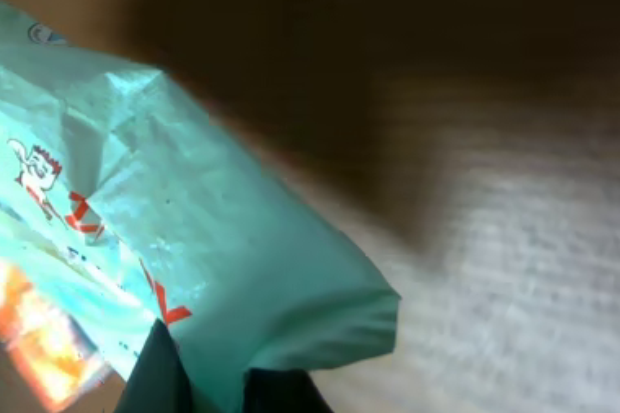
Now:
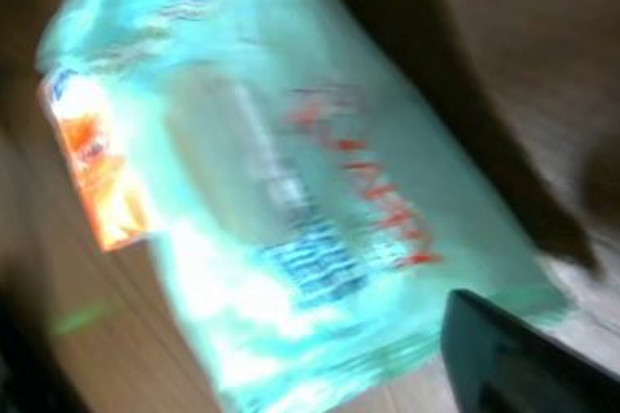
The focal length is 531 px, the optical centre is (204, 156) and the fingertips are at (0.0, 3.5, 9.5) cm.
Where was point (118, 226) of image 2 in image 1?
[61, 385]
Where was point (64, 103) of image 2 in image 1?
out of view
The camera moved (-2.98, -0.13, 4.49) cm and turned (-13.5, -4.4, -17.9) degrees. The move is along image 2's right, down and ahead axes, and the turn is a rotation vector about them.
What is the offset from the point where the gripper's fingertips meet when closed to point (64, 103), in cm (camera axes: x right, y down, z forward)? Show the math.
Match in image 1: out of view, so can't triangulate
Estimated depth ≈ 19.6 cm
Right of the camera = (x - centre x) · depth / focal length = (64 - 204) · 19.6 / 531 = -5.2 cm
Down from the camera = (y - centre y) · depth / focal length = (103 - 156) · 19.6 / 531 = -2.0 cm
Offset = (right, down, depth) - fingertips = (-5.2, -2.0, 19.6) - (0.0, 3.5, 9.5) = (-5.2, -5.5, 10.1) cm
Between the fingers? no
